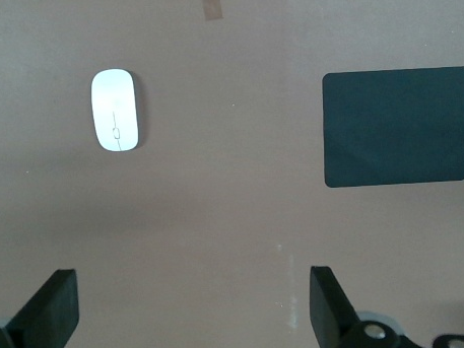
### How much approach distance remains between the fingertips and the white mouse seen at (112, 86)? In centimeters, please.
Around 37.5 centimeters to go.

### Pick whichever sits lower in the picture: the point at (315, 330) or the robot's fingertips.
The point at (315, 330) is lower in the picture.

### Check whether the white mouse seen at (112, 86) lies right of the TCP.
no

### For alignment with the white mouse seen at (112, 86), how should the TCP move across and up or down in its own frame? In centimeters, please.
You'd move 13.6 centimeters left and 8.3 centimeters up.

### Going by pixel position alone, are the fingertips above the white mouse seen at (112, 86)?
No.

